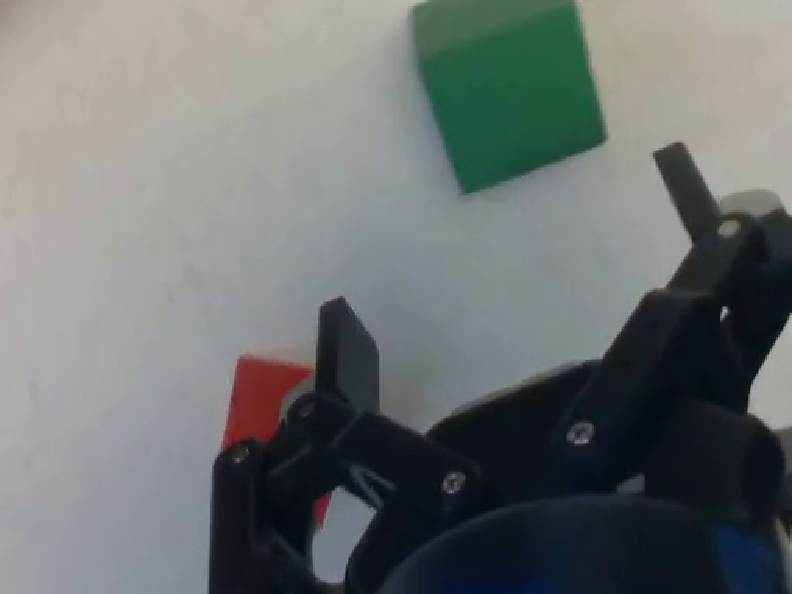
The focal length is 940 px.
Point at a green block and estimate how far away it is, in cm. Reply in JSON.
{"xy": [509, 81], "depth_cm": 29.0}
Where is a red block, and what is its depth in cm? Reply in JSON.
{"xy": [256, 410], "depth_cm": 42.6}
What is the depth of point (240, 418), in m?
0.43
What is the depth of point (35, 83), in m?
0.34
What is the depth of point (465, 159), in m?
0.30
